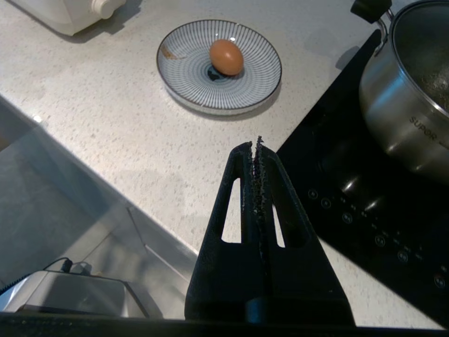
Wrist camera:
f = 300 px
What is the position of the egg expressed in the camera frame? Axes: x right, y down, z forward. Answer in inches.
(0.0, -6.4, 16.8)
